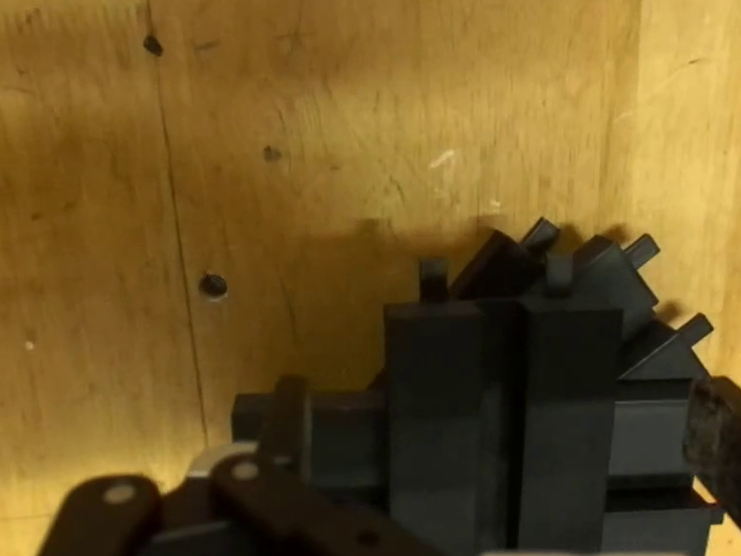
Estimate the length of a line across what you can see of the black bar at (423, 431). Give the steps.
Real size ≈ 2.5 cm
Edges: (389, 431), (480, 431)
Size in pixels = 480 - 389 = 91 px
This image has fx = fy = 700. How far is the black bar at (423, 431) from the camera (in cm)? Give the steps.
Distance from the camera = focal length · real size / size in pixels = 700 · 2.5 / 91 = 19.2 cm
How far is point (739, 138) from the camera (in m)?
0.239
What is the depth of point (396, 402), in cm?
19.1
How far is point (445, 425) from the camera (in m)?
0.193
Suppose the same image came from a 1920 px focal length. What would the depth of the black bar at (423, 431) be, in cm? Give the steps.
Distance from the camera = focal length · real size / size in pixels = 1920 · 2.5 / 91 = 52.7 cm
